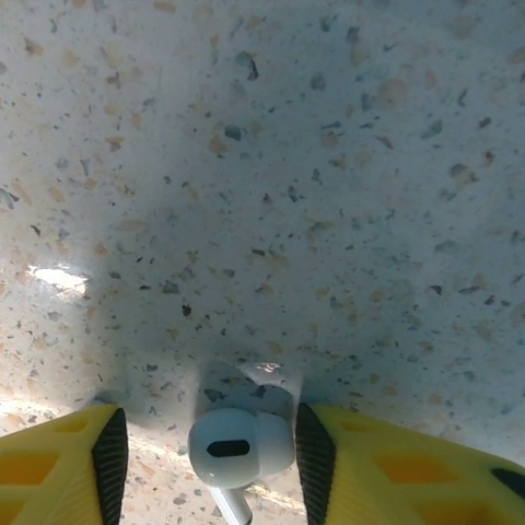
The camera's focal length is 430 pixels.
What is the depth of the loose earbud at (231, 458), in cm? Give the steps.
True span ≈ 1.9 cm
Endpoints: (210, 490), (264, 412)
Apparent span = sqrt((264 - 210)^2 + (490 - 412)^2) = 95 px
Distance from the camera = focal length * true span / apparent span = 430 * 1.9 / 95 = 8.6 cm
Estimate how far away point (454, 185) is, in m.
0.071
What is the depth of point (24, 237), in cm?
8.5
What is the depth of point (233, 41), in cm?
6.7
